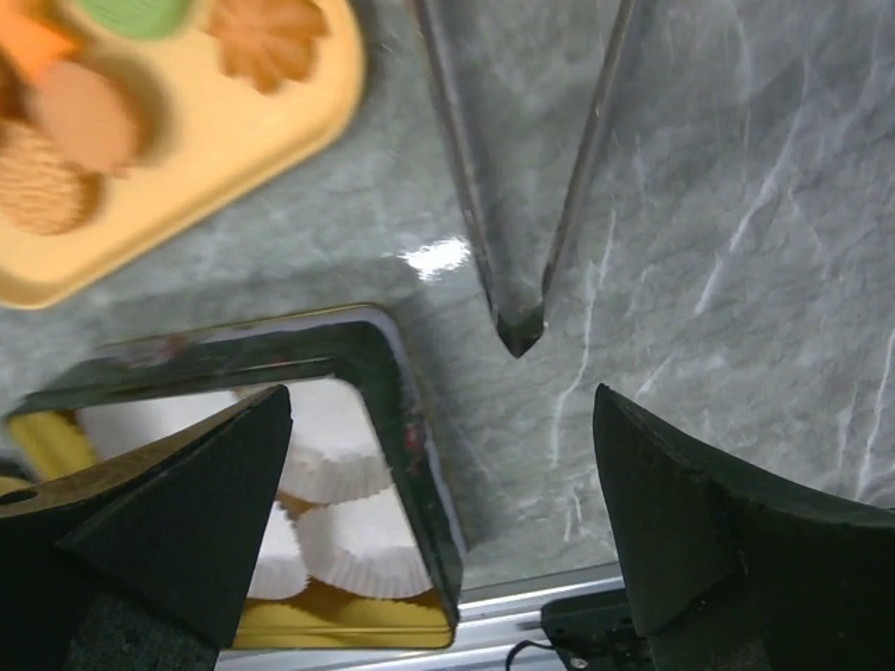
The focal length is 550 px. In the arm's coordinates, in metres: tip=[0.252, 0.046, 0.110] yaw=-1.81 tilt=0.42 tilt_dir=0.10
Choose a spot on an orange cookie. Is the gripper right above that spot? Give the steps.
Orange cookie: at (45, 195)
Spot straight below the gripper: (480, 274)
Offset right in the picture ≈ -0.177 m
Offset up in the picture ≈ 0.033 m
Picture right, in the arm's axes = (cos(yaw), sin(yaw)) = (cos(-1.81), sin(-1.81)) = (-0.237, -0.972)
Picture up, in the arm's axes = (-sin(yaw), cos(yaw)) = (0.972, -0.237)
Move = offset right · picture right + offset up · picture up = -0.177 · (-0.237, -0.972) + 0.033 · (0.972, -0.237) = (0.074, 0.164) m
Target = tip + move = (0.252, 0.046) + (0.074, 0.164) = (0.326, 0.210) m
Length of the move = √(0.074² + 0.164²) = 0.180 m
Lined up (within 0.02 m)? 0.180 ≥ 0.02, so no
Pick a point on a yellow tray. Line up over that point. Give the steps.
Yellow tray: at (225, 136)
Spot straight below the gripper: (480, 274)
Offset right in the picture ≈ -0.100 m
Offset up in the picture ≈ 0.055 m
Picture right, in the arm's axes = (cos(yaw), sin(yaw)) = (cos(-1.81), sin(-1.81)) = (-0.237, -0.972)
Picture up, in the arm's axes = (-sin(yaw), cos(yaw)) = (0.972, -0.237)
Move = offset right · picture right + offset up · picture up = -0.100 · (-0.237, -0.972) + 0.055 · (0.972, -0.237) = (0.077, 0.084) m
Target = tip + move = (0.252, 0.046) + (0.077, 0.084) = (0.329, 0.130) m
Length of the move = √(0.077² + 0.084²) = 0.114 m
Lined up before moving (within 0.02 m)? 0.114 ≥ 0.02, so no
